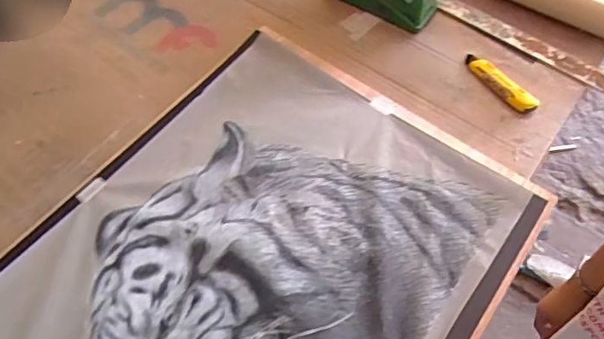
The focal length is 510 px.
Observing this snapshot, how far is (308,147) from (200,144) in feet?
0.536

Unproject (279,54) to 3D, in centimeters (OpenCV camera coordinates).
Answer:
(-3.6, -19.6, 85.9)

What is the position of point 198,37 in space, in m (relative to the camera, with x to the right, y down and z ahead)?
(-0.183, -0.241, 0.937)

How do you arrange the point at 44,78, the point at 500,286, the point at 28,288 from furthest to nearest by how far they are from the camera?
the point at 44,78, the point at 28,288, the point at 500,286

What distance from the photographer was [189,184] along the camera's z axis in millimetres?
764

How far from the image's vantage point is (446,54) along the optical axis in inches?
33.31

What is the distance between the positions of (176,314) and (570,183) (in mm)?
1338

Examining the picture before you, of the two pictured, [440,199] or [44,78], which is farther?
[44,78]

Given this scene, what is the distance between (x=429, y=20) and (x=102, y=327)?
70.5 cm

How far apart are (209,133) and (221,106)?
4.8cm

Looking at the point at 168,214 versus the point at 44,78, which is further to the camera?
the point at 44,78

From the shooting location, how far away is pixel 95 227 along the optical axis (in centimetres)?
75.3

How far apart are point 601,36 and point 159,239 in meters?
0.798

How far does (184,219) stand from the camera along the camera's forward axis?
743 millimetres

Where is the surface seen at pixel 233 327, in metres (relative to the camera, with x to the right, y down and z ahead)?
(-0.080, 0.193, 0.664)

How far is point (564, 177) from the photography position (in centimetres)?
155.8

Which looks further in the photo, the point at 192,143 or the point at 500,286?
the point at 192,143

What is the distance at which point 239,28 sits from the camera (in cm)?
93.4

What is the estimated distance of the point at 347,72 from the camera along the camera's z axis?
0.845 m

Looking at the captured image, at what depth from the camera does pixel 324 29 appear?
0.906 m

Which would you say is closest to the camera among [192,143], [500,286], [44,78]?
[500,286]

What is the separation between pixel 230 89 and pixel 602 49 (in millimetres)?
637

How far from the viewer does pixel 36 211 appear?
0.785 m
